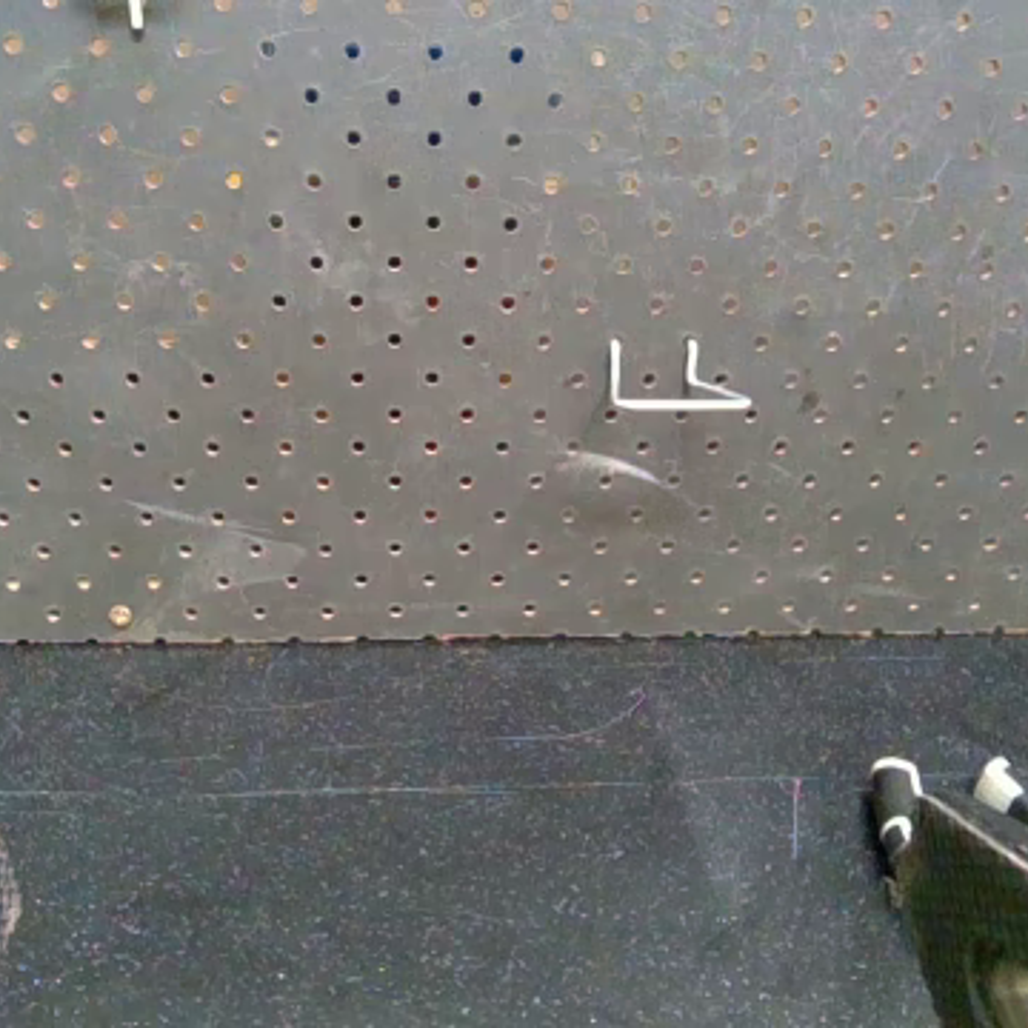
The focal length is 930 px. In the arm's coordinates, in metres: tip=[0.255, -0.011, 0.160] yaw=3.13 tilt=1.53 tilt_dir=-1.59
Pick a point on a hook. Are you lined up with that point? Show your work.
Hook: at (675, 404)
Going straight down, the gripper lands: below the image
Error right in the image ~ 0.067 m
Error up in the image ~ 0.219 m
Image right, in the arm's axes = (cos(yaw), sin(yaw)) = (cos(3.13), sin(3.13)) = (-1.000, 0.012)
Image up, in the arm's axes = (-sin(yaw), cos(yaw)) = (-0.012, -1.000)
Move = error right * image right + error up * image up = 0.067 * (-1.000, 0.012) + 0.219 * (-0.012, -1.000) = (-0.070, -0.218) m
Goal = tip + move = (0.255, -0.011) + (-0.070, -0.218) = (0.185, -0.229) m
Distance to move = sqrt((-0.070)**2 + (-0.218)**2) = 0.229 m
Lined up (within 0.02 m)? 0.229 >= 0.02, so no
